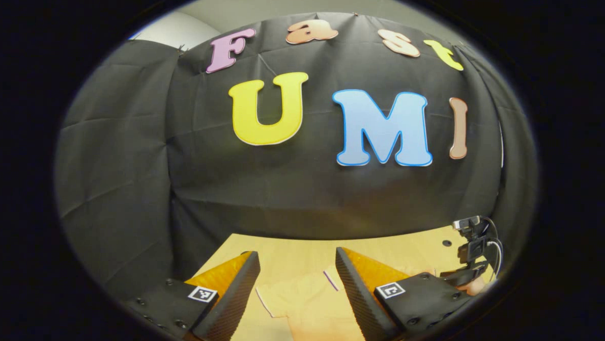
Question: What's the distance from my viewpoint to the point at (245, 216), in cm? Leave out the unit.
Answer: 69.4

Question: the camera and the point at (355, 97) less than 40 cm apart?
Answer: no

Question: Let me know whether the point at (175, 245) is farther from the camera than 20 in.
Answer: yes

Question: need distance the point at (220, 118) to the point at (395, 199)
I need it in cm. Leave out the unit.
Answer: 88.9

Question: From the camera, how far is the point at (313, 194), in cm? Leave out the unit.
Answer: 64.4

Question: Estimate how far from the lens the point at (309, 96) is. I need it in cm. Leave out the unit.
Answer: 62.6

